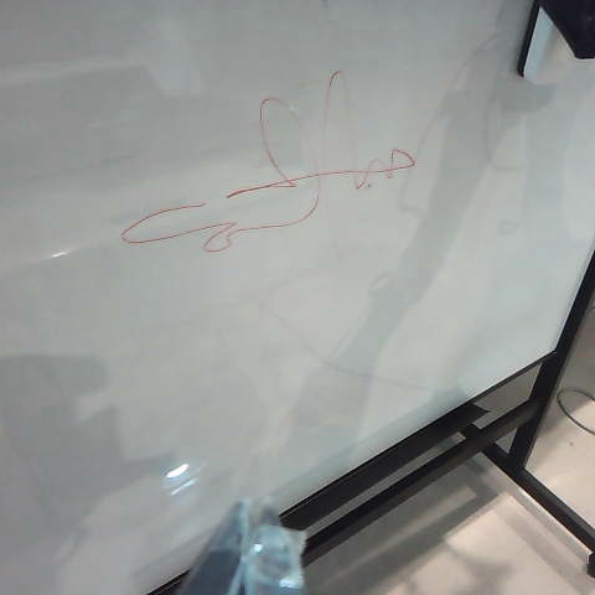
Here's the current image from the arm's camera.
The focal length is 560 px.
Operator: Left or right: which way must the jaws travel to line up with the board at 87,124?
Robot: left
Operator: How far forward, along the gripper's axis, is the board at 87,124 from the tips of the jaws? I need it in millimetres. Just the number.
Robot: 324
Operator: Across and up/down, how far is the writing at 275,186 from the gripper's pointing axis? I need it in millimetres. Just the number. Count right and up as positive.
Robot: (-24, -73)
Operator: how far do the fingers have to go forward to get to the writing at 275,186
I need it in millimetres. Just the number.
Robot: 415
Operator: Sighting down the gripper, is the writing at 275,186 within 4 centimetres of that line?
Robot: no
